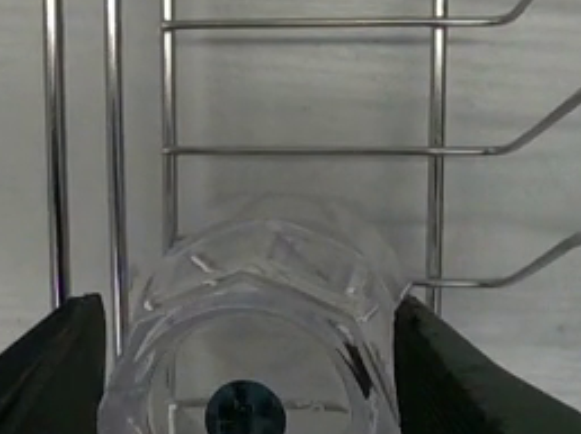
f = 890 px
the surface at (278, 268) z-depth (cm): 15.2
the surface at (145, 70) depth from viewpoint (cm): 22.9
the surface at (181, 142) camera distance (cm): 23.2
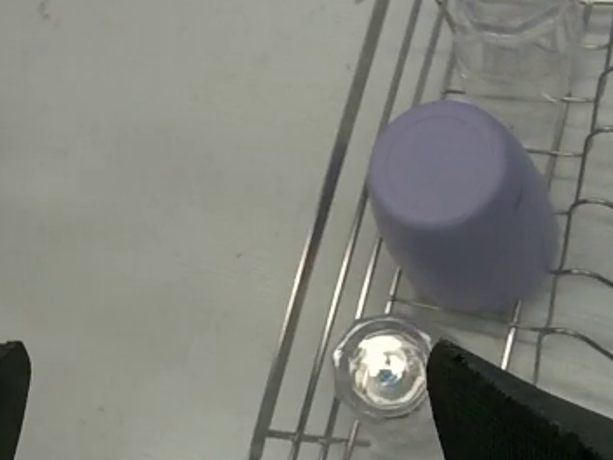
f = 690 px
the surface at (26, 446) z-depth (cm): 43.7
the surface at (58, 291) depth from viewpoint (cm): 46.4
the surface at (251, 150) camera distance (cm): 44.7
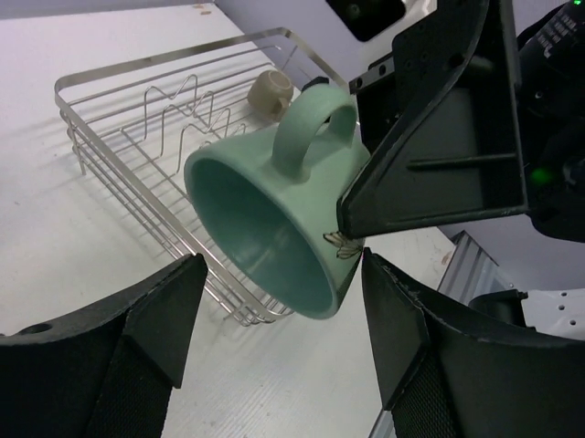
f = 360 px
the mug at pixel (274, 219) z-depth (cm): 18.2
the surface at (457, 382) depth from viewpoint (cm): 7.4
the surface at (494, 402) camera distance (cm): 6.2
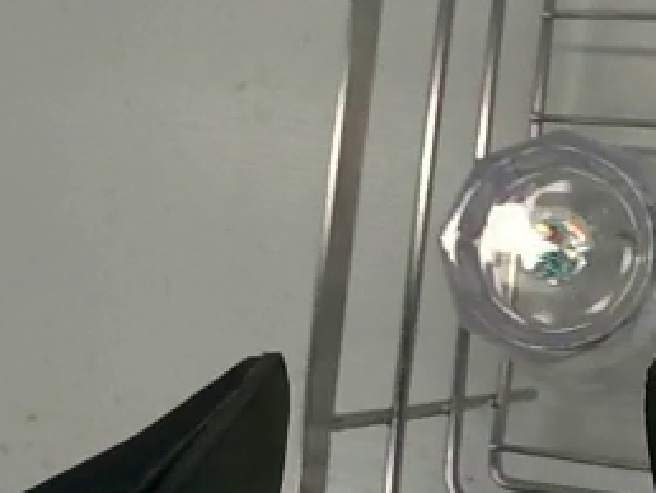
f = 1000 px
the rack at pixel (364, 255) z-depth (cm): 31.4
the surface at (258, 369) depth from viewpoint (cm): 14.1
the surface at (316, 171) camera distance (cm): 32.3
